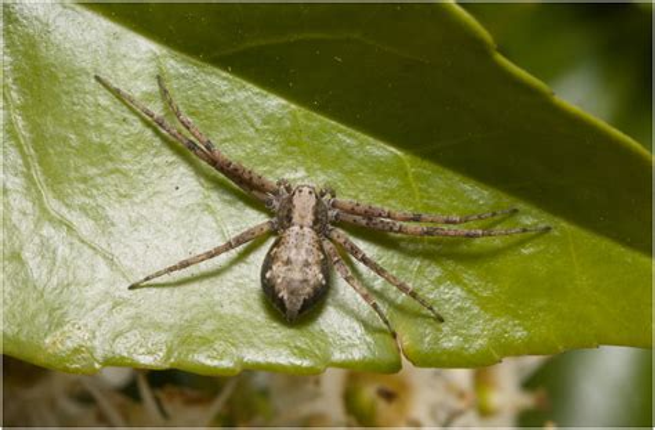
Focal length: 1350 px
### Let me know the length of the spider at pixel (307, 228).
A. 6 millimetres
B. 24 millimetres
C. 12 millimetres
B

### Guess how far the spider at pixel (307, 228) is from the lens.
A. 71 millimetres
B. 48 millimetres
A

